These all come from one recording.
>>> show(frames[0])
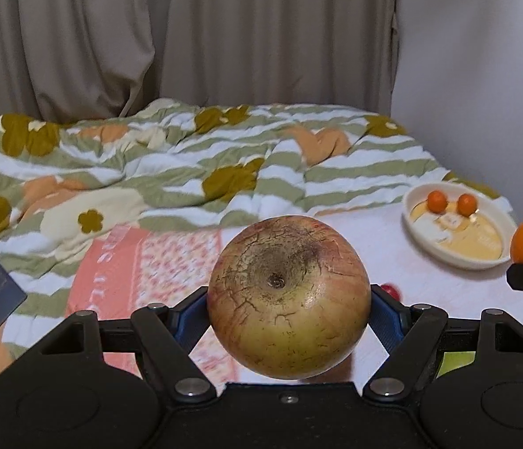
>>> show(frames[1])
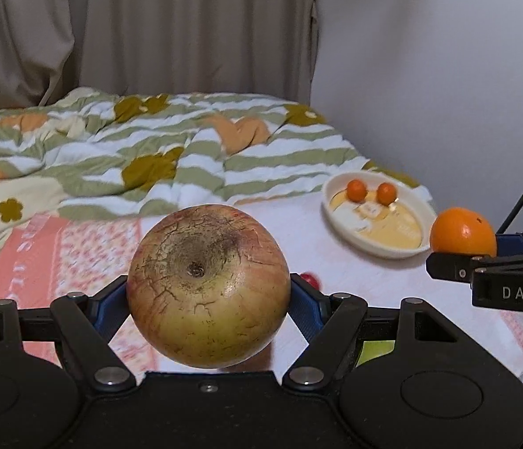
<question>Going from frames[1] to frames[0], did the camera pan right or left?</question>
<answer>left</answer>
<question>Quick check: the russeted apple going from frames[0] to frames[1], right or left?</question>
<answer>left</answer>
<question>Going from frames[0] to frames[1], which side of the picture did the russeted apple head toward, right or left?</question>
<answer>left</answer>
